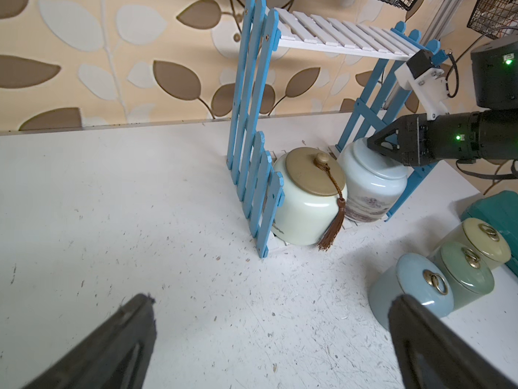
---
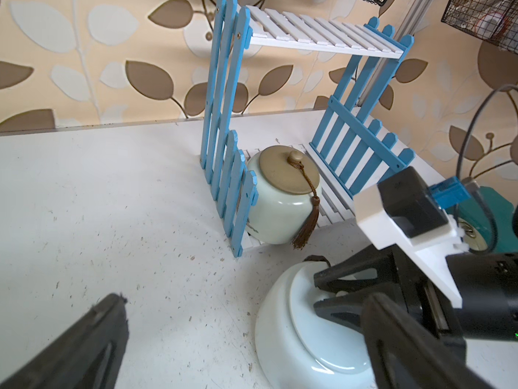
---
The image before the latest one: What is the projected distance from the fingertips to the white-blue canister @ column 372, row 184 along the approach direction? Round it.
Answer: 0.28 m.
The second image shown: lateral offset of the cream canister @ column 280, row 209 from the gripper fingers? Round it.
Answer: Right: 0.05 m.
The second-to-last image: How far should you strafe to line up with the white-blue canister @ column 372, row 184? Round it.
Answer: Right: 0.16 m.
